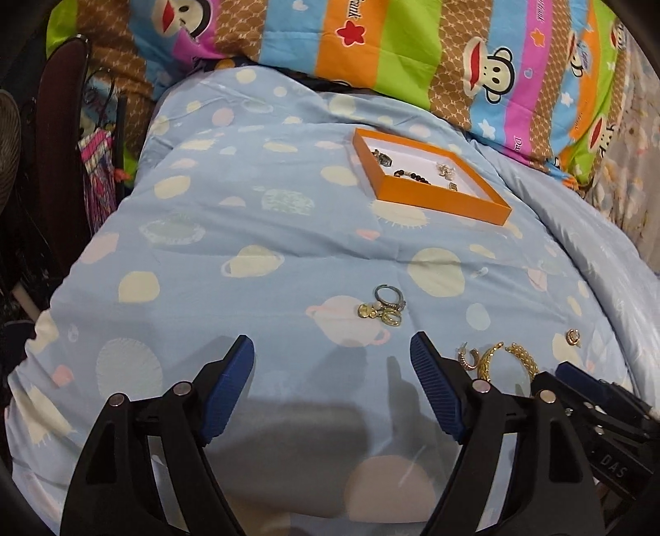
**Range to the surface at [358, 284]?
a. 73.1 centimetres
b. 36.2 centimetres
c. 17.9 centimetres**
c

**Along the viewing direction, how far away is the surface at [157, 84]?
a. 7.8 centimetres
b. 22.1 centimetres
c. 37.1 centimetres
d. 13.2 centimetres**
c

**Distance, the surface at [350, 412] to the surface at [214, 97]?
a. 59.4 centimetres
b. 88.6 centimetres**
a

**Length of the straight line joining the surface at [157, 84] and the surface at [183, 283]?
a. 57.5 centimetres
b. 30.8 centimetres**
a

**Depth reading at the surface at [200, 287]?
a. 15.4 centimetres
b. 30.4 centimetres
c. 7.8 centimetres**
a

